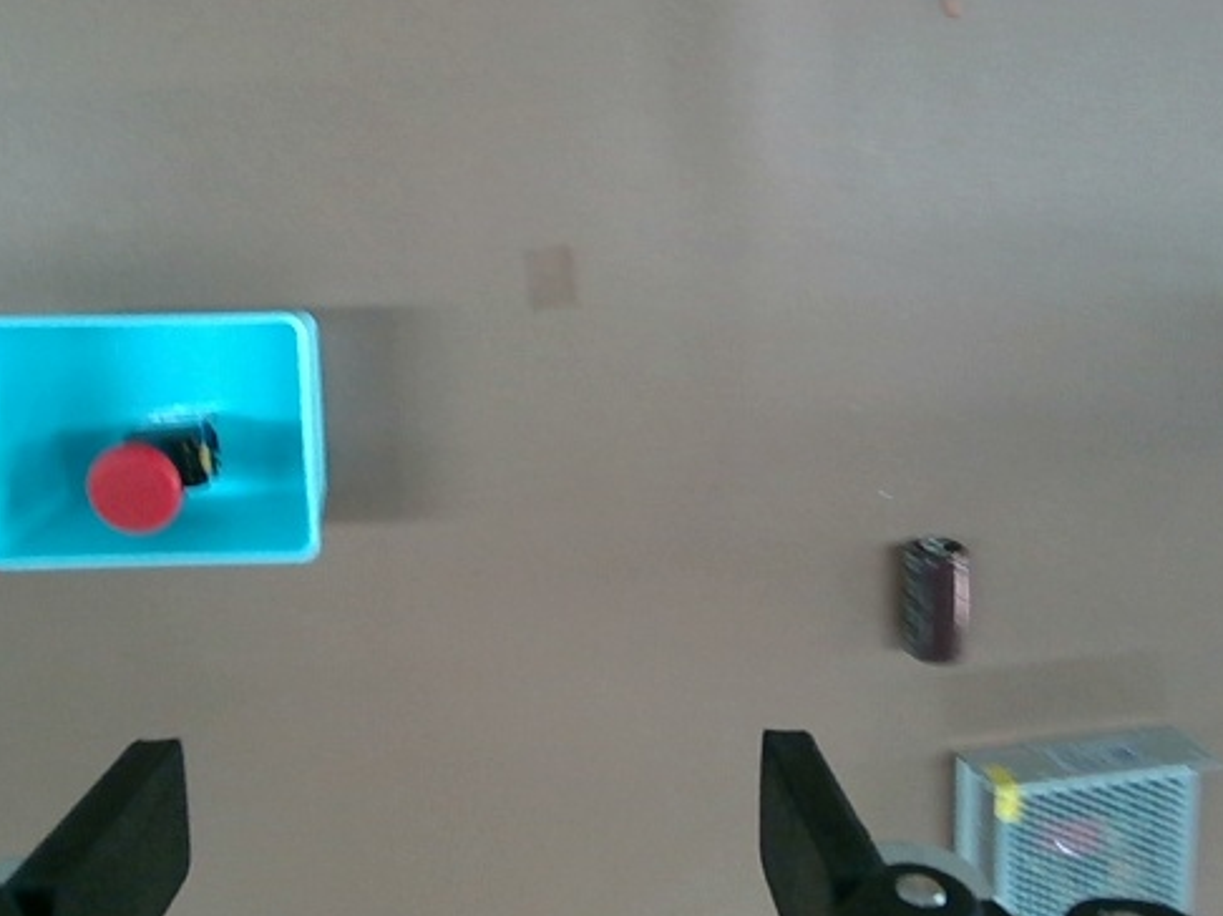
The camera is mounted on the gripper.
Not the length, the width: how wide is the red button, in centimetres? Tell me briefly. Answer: For the red button, the width is 3.8 centimetres.
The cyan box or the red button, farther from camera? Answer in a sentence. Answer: Between the cyan box and the red button, the more distant from the lens is the cyan box.
